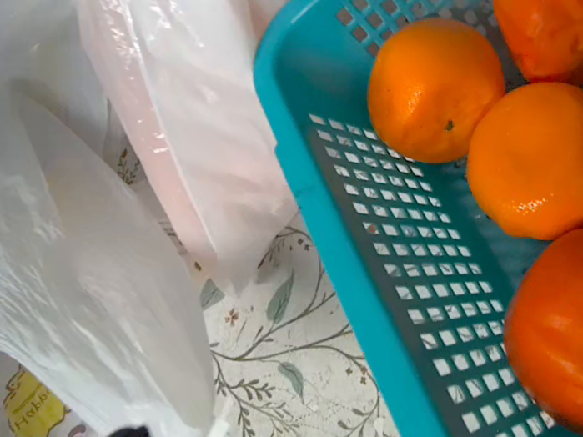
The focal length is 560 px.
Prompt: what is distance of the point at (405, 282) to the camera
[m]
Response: 0.236

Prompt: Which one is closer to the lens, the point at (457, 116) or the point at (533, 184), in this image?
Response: point at (533, 184)

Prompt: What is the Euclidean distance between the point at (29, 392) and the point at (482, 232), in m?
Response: 0.371

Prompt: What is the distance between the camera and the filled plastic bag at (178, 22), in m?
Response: 0.278

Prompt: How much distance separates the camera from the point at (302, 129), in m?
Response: 0.264

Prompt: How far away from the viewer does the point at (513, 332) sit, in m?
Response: 0.224

